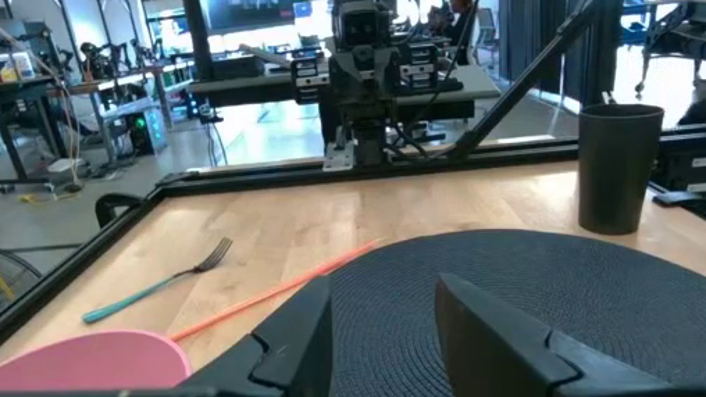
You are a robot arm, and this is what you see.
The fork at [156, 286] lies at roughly 48 centimeters from the camera.
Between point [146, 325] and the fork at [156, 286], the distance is 7 centimeters.
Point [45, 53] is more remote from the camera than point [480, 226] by 345 centimeters.
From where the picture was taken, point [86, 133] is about 461 centimeters away.
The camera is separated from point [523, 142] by 81 centimeters.
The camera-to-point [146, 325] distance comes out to 41 centimeters.
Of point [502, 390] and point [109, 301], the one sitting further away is point [109, 301].
